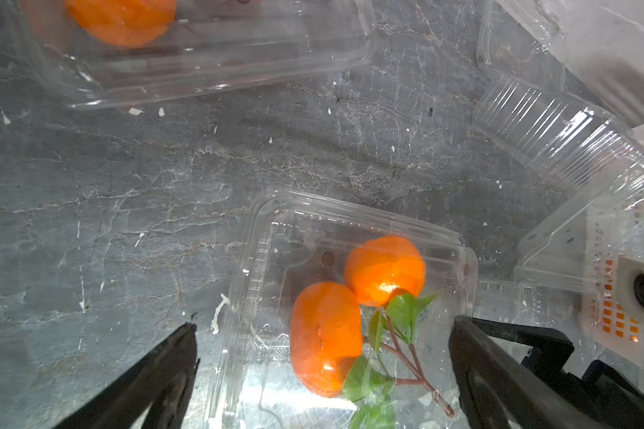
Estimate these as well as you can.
The orange at 325,318 is roughly 46 mm across.
From the lens, the orange at 325,318 is about 163 mm away.
